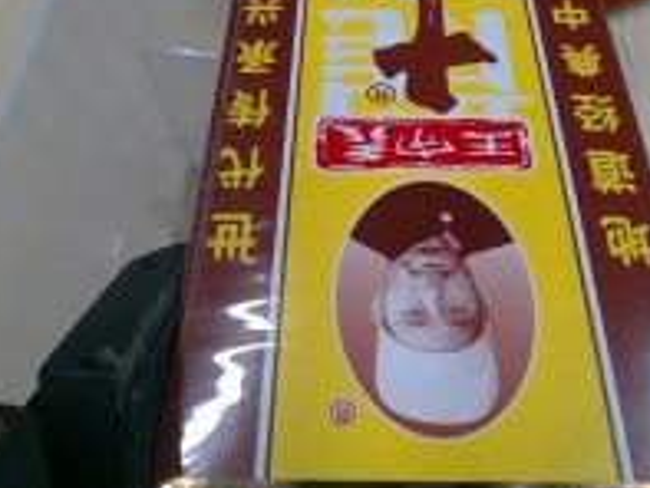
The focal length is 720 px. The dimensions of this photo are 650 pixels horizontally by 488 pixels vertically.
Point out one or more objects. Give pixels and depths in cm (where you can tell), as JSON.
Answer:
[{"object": "box", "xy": [433, 219]}, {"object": "tub", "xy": [54, 166], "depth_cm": 17.1}]

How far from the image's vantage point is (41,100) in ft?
0.528

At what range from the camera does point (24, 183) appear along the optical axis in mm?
159

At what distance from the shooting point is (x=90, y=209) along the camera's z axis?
0.190 metres

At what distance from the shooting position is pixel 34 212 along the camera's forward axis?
0.165 m

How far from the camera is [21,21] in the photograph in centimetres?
27.7

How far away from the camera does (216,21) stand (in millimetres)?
219
